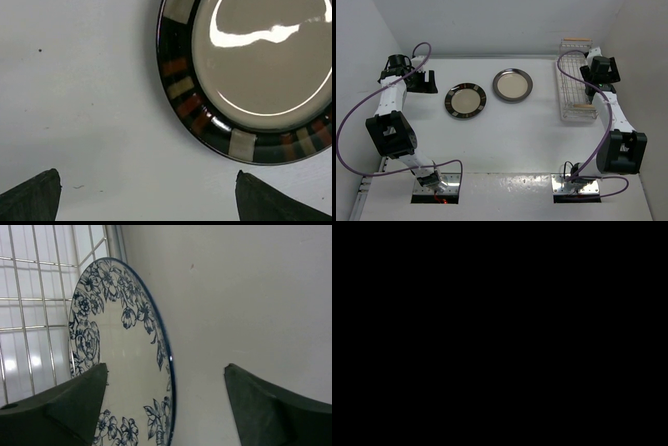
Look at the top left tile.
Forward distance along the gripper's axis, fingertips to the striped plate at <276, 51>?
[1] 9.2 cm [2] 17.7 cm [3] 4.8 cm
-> 2
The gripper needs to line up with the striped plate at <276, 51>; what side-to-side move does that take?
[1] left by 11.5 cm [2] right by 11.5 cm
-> 2
